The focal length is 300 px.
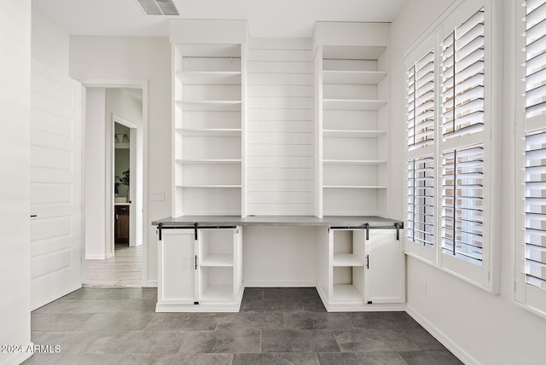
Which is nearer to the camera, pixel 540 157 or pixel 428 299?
pixel 540 157

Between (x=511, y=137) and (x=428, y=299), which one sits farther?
(x=428, y=299)

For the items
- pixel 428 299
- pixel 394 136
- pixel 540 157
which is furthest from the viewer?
pixel 394 136

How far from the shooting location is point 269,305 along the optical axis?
2.94 meters

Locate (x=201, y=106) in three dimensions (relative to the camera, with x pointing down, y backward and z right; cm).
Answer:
(-84, -327, -78)

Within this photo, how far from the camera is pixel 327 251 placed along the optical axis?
289 centimetres

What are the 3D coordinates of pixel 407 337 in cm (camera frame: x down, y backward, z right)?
(121, -233, 105)

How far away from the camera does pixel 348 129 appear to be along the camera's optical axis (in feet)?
11.2

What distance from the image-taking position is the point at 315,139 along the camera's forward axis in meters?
3.27

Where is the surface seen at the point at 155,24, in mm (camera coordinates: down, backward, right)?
(-1695, -3193, -1257)

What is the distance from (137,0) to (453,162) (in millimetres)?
3027

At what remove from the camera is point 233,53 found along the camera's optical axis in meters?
3.30

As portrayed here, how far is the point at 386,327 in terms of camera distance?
2.51 metres

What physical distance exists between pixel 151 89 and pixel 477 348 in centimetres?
380

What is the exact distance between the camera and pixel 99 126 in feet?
15.8

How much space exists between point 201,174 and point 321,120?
1.47 meters

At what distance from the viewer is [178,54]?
324 centimetres

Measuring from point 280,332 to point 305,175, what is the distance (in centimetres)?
169

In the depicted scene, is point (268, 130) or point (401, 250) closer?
point (401, 250)

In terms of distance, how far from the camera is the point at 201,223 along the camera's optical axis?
9.14 feet

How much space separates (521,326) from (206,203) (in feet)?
9.33

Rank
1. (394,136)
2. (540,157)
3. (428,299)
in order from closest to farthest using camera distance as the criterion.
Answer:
1. (540,157)
2. (428,299)
3. (394,136)

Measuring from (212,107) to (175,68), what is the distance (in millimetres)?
535
